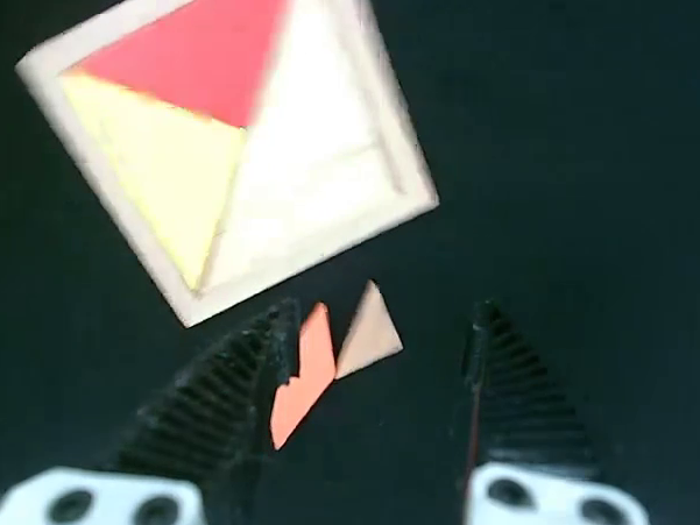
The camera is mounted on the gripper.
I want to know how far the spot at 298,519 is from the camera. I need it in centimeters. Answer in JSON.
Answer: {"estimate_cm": 27.9}
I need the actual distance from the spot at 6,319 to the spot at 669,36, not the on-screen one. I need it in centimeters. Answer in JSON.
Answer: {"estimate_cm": 31.0}
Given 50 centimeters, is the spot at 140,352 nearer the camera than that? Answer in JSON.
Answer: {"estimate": true}
